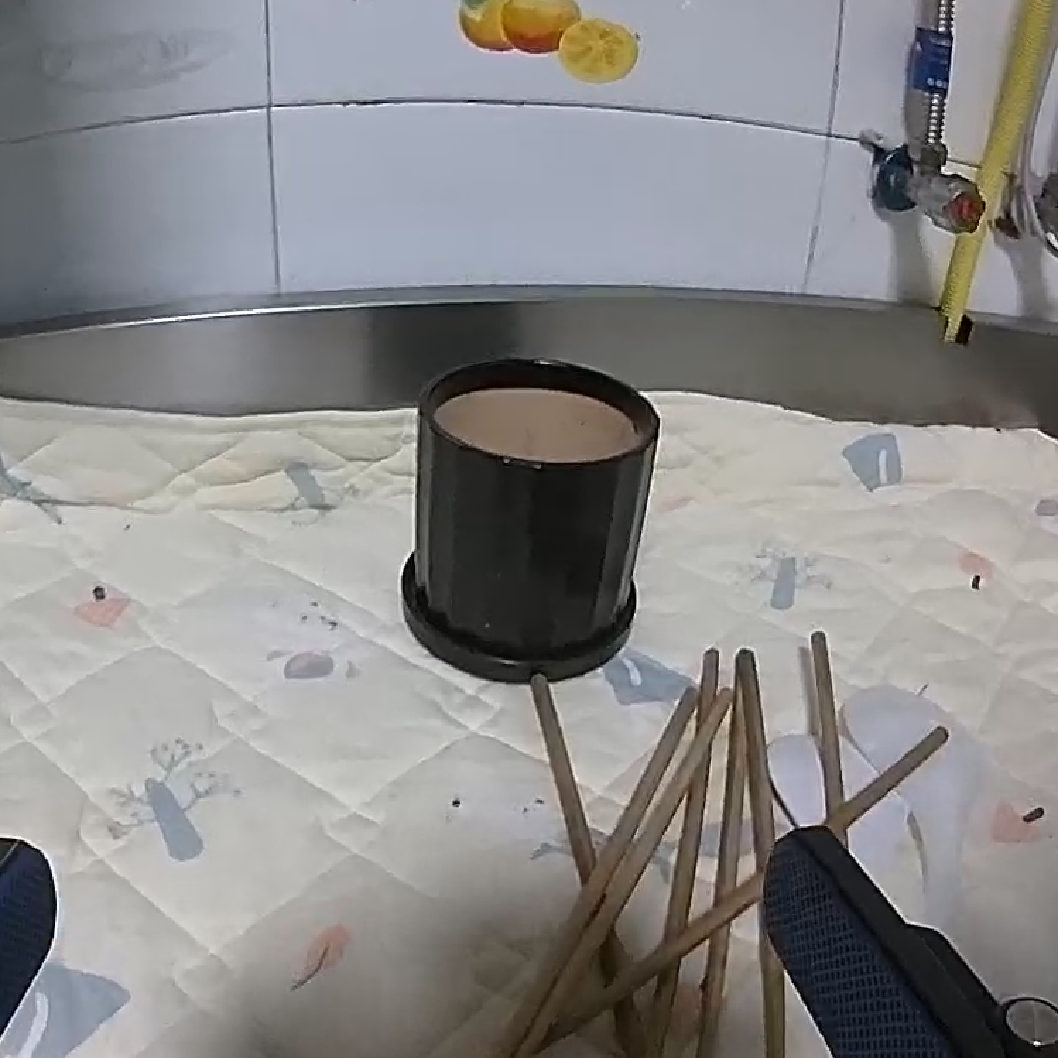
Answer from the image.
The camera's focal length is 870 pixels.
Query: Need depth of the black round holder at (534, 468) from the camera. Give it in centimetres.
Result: 32.4 centimeters.
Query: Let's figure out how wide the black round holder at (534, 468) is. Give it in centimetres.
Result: 9.5 centimeters.
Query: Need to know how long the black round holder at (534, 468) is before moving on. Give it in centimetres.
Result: 15.1 centimeters.
